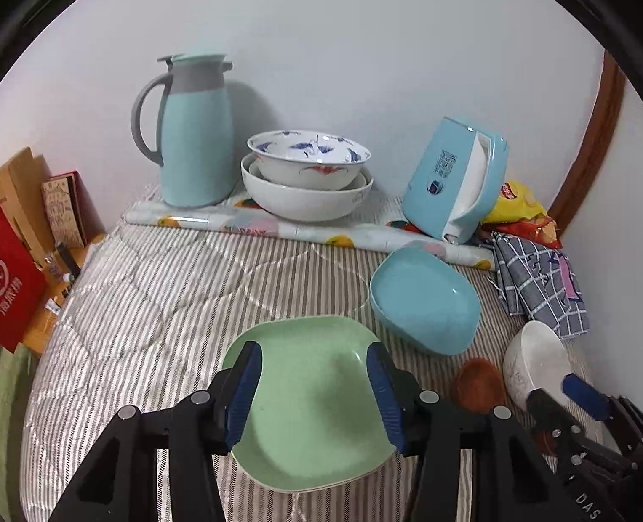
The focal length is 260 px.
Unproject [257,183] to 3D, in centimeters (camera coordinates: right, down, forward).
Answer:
(-7.8, -9.8, 30.7)

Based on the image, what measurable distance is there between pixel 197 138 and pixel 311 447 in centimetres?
38.8

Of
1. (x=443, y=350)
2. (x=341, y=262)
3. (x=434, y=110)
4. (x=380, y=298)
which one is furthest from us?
(x=434, y=110)

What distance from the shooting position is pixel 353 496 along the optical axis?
14.7cm

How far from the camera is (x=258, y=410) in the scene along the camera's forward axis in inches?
7.38

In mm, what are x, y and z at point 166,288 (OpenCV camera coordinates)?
(-182, 29, 265)

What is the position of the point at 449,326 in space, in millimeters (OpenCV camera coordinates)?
(161, 78, 286)

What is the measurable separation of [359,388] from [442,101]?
488 mm

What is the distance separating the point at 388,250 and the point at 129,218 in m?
0.395

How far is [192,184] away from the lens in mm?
342

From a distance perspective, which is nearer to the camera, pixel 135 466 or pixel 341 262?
pixel 135 466

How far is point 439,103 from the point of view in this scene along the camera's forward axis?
381 mm

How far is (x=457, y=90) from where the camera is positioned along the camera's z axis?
35.7 cm

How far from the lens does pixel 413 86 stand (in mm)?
363

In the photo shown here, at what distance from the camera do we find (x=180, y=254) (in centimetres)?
30.3

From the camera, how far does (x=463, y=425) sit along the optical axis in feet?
0.192

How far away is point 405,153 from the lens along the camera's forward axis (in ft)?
1.497

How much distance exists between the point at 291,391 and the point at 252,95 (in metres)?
0.450

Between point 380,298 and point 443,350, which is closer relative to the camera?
point 443,350

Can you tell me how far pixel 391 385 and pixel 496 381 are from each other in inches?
9.27

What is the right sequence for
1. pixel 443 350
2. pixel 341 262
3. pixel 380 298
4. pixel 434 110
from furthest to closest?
pixel 434 110
pixel 341 262
pixel 380 298
pixel 443 350

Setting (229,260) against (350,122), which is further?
(350,122)

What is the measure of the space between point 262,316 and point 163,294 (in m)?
0.123
